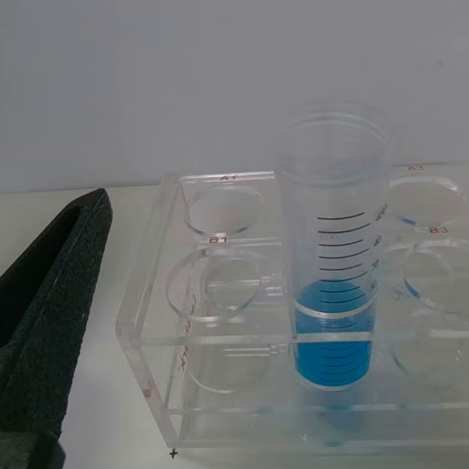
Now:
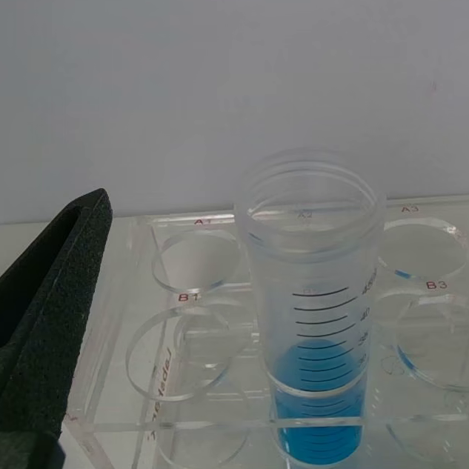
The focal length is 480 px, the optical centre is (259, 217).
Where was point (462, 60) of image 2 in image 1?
[467, 37]
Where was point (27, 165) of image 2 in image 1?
[55, 134]
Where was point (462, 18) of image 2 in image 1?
out of view
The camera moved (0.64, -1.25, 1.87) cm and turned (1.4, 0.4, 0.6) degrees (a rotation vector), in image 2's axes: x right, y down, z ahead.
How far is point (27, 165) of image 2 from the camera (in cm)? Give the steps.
In image 1: (55, 134)
Lens distortion: small
With the camera's turn undone = (55, 134) rotated by (-1.4, -0.4, -0.6) degrees = (51, 148)
Parallax in x = 51 − 27 = 24 px
Pixels from centre = 51 − 259 = -208 px
Depth = (focal length × move right − pixels from centre × move ahead) ÷ parallax = (480 × 0.64 − (-208) × 1.87) ÷ 24 = (307.2 − (-388.96)) ÷ 24 = 696.16 ÷ 24 = 29.0 cm
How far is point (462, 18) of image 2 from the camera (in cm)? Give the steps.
In image 1: out of view, so can't triangulate
Estimated depth ≈ 22.4 cm
